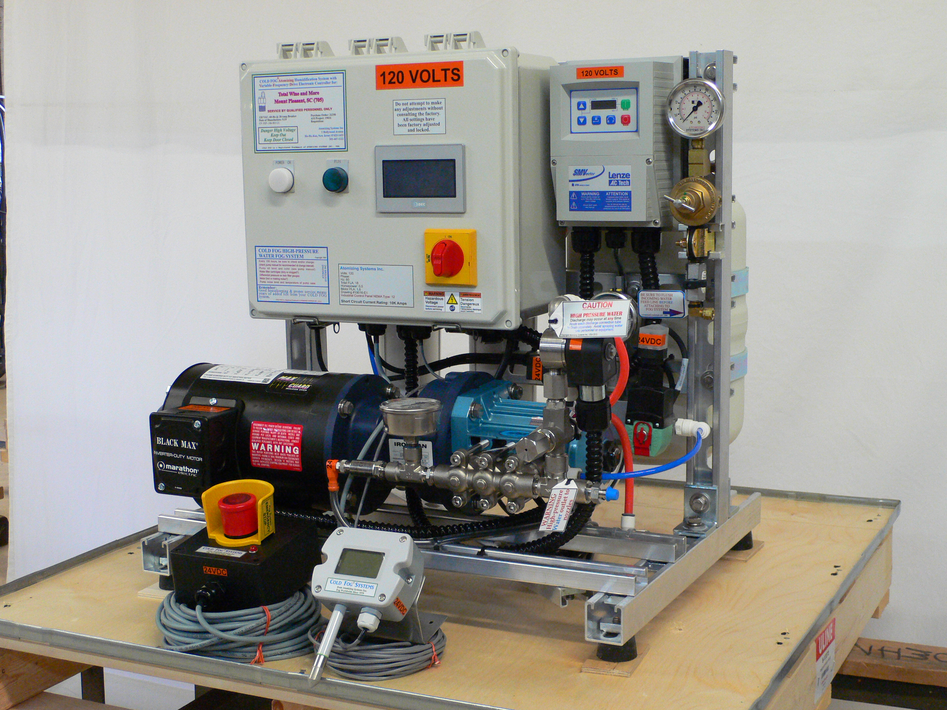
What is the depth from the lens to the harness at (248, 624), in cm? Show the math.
Edge pixels: (156, 624), (320, 616)
Physical size across the view ≈ 18.1 cm
Size in pixels = √((320 - 156)² + (624 - 616)²) = 164 px
Focal length ≈ 1370 px
Depth = focal length × physical size / size in pixels = 1370 × 18.1 / 164 = 151.2 cm
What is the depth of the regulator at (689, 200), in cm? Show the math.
Edge pixels: (664, 198), (720, 198)
Physical size across the view ≈ 6.4 cm
Size in pixels = 720 - 664 = 56 px
Depth = focal length × physical size / size in pixels = 1370 × 6.4 / 56 = 156.6 cm
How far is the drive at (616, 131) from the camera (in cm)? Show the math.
Edge pixels: (616, 59), (616, 226)
Physical size across the view ≈ 19.7 cm
Size in pixels = 226 - 59 = 167 px
Depth = focal length × physical size / size in pixels = 1370 × 19.7 / 167 = 161.6 cm
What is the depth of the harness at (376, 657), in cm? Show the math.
Edge pixels: (308, 639), (446, 641)
Physical size across the view ≈ 14.4 cm
Size in pixels = √((446 - 308)² + (641 - 639)²) = 138 px
Depth = focal length × physical size / size in pixels = 1370 × 14.4 / 138 = 143.0 cm
